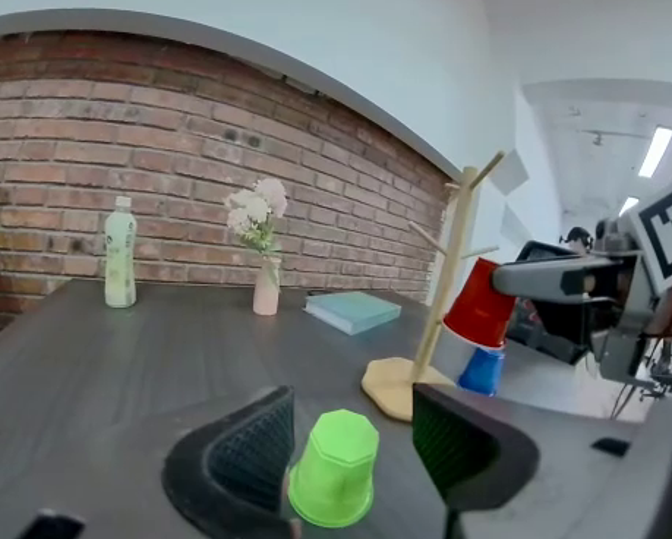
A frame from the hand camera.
Query: Am I right that point (283, 274) is closer to the camera than point (536, 262), or not?
Result: no
Query: Identify the one closer to the camera: point (236, 91) or the upside-down green cup at (336, 467).
Result: upside-down green cup at (336, 467)
Query: Given 2 m, is point (473, 261) nearer the camera than that?
Result: yes
Query: What's the distance between point (369, 383) and the upside-down green cup at (336, 467) in metres? Leave out the unit.
Result: 0.195
Query: Point (369, 383) is how far from the camera in metres? Leave out the unit.
Result: 0.300
